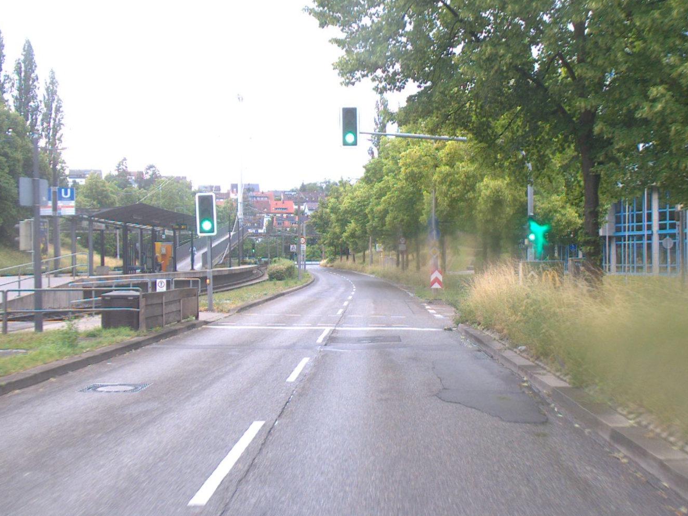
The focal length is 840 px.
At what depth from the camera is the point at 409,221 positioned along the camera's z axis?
58780mm

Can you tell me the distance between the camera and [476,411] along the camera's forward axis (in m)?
9.32

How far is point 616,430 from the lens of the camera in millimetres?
7512

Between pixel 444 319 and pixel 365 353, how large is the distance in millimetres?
11547

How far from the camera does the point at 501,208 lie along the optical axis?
118 ft

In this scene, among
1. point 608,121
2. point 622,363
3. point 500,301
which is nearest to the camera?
point 622,363

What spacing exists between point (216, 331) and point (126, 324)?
3.34 metres

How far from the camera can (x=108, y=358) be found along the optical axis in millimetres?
14226

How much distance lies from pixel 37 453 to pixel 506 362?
819 cm

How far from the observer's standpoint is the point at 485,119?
53.1 feet

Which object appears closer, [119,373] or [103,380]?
[103,380]

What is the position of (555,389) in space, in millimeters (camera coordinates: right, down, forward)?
(2544, 1514, 10011)

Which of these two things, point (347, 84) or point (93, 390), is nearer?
point (93, 390)

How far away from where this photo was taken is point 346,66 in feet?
46.0

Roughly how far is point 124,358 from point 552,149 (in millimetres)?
8921

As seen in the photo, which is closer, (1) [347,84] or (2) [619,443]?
(2) [619,443]

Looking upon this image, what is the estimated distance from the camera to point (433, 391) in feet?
34.9

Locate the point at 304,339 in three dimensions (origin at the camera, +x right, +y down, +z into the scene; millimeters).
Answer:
(-875, 1732, 18852)

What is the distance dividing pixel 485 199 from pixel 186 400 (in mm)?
26735

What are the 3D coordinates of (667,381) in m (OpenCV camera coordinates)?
(2.83, 1.03, 7.24)

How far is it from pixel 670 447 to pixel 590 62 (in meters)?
7.42

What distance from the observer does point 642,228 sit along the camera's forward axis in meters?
66.0

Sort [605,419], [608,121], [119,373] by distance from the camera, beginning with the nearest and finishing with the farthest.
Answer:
1. [605,419]
2. [119,373]
3. [608,121]
